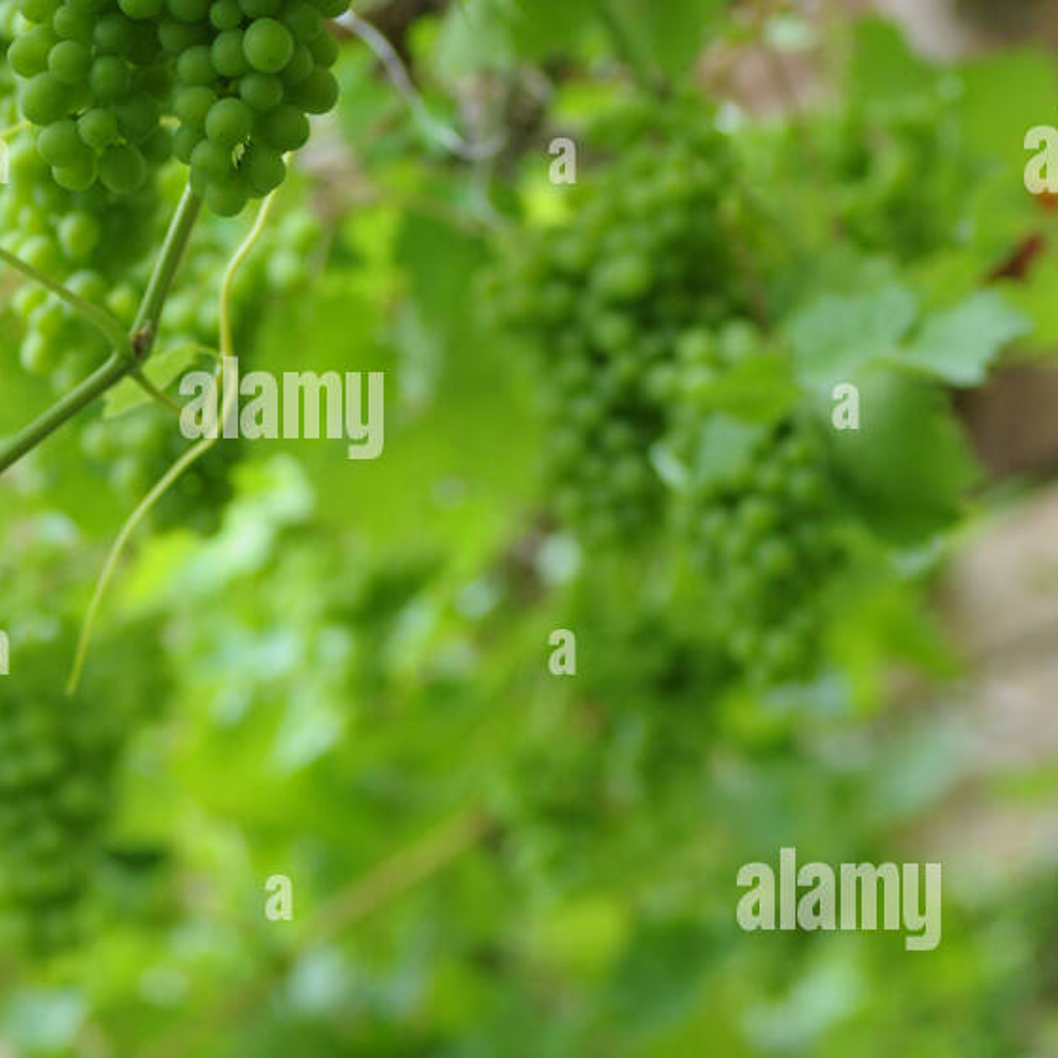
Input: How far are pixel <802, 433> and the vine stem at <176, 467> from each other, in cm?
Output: 25.3 cm
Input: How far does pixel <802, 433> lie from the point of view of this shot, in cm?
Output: 94.9 cm
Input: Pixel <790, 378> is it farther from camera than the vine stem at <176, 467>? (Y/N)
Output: Y
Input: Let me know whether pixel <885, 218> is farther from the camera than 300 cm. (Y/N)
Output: N
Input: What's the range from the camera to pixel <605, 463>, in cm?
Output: 104.8 cm
